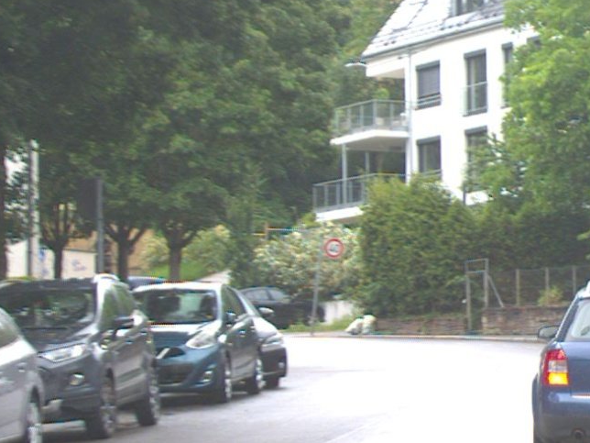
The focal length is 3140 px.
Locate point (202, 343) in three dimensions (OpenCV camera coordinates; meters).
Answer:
(-1.15, 1.49, 38.75)

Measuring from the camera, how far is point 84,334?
31447mm

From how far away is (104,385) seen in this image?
3123cm

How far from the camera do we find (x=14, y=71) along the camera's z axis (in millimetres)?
35196

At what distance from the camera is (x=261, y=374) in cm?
3945

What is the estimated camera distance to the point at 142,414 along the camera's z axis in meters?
31.8

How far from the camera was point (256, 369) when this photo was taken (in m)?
39.4

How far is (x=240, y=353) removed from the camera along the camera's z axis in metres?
38.8

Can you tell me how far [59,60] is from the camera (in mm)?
38978

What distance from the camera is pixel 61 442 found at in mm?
28248
